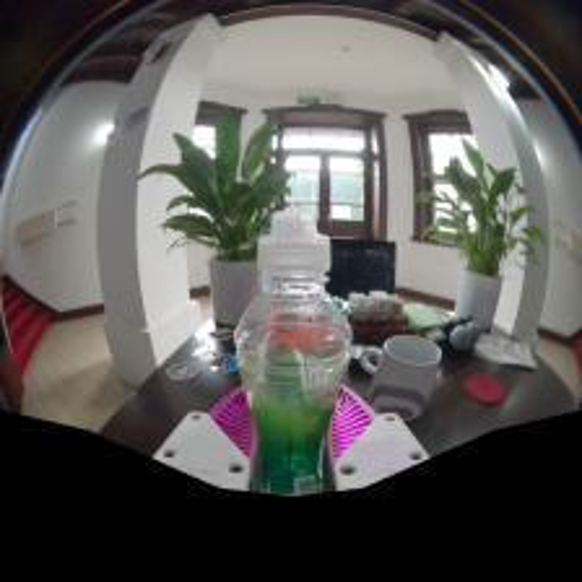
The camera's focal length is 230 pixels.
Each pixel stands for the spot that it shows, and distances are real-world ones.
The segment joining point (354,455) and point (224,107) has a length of 16.9 ft.
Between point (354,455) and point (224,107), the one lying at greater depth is point (224,107).
